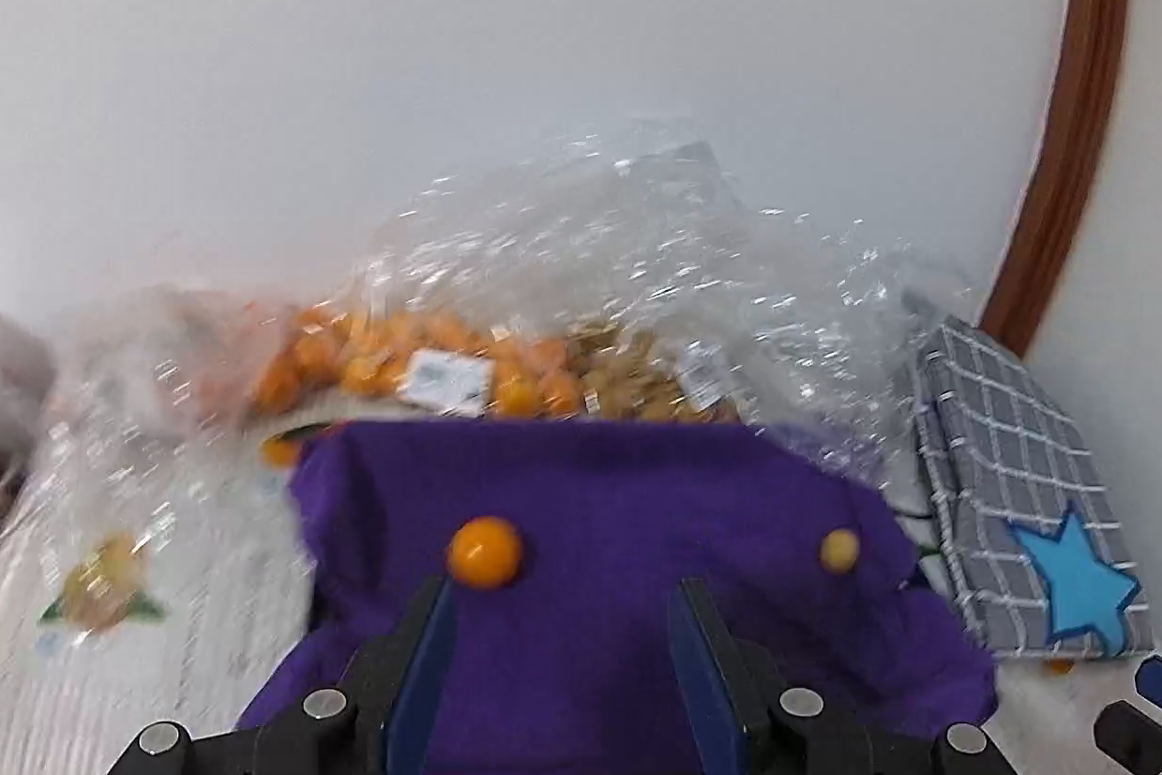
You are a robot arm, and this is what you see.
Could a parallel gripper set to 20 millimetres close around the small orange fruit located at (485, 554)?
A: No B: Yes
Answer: A: No
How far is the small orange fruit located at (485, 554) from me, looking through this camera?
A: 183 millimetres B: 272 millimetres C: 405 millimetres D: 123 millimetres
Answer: B: 272 millimetres
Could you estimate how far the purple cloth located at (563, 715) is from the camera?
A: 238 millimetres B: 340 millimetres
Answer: A: 238 millimetres
